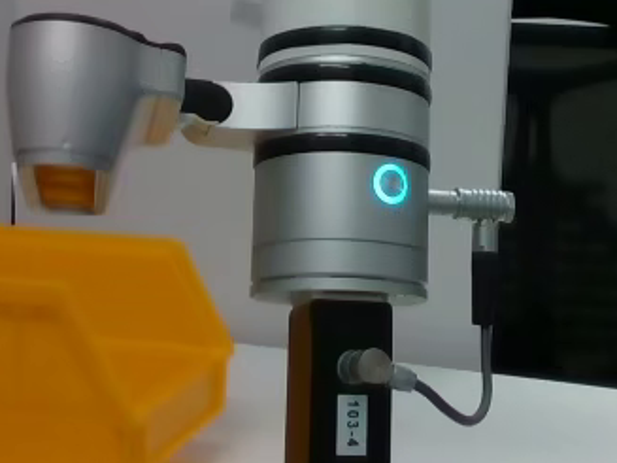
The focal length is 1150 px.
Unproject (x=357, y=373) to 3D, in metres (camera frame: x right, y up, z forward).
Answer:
(0.017, -0.050, 0.403)

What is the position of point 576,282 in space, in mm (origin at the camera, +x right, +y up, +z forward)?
(440, -84, 1865)

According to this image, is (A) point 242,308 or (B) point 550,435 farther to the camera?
(A) point 242,308

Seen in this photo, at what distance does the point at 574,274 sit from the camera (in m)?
1.866

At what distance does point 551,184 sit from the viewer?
1884 mm

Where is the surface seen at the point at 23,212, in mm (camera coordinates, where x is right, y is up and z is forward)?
(-233, 16, 971)

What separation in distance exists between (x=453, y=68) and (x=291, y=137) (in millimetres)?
471

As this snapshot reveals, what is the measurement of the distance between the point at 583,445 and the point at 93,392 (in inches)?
12.33

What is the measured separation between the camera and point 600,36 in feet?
6.114

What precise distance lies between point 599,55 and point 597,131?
0.411 ft

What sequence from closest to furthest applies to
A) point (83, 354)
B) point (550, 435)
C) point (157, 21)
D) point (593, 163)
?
point (83, 354) → point (550, 435) → point (157, 21) → point (593, 163)

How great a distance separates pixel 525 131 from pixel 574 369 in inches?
15.93

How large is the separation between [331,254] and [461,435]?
0.334 m

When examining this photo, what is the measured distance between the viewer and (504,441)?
0.702 metres

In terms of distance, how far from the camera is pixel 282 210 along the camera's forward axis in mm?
420

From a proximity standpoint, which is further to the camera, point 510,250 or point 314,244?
point 510,250

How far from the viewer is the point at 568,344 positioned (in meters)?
1.880

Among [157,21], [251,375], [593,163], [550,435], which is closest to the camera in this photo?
[550,435]

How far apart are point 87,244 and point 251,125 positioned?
0.273 meters

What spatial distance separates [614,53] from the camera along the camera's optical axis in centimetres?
185.1

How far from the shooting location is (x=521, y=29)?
6.218 feet

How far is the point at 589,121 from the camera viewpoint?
6.139ft

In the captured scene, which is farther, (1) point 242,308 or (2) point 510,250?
(2) point 510,250
